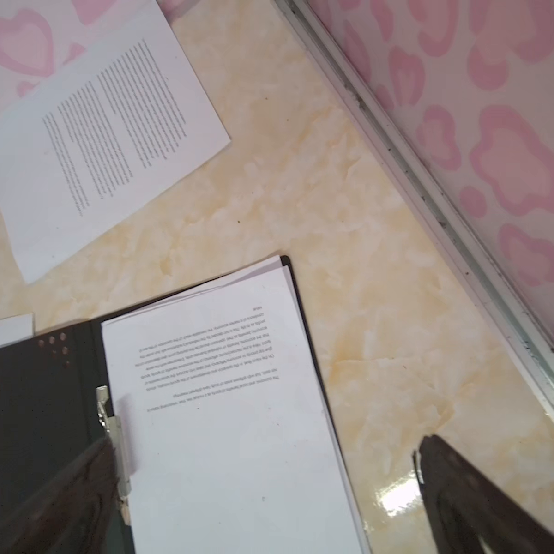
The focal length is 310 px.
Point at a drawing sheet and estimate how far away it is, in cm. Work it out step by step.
Position in the image: (239, 479)
Opposite edges: (131, 459), (324, 404)
Size in the image = sqrt((324 - 131)**2 + (459 - 404)**2) = 201 px
True size ~ 20.2 cm
Distance from the camera = focal length * true size / size in the image = 310 * 20.2 / 201 = 31.2 cm
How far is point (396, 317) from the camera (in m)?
0.282
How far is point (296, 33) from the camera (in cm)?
34.0
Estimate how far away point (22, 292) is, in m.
0.374
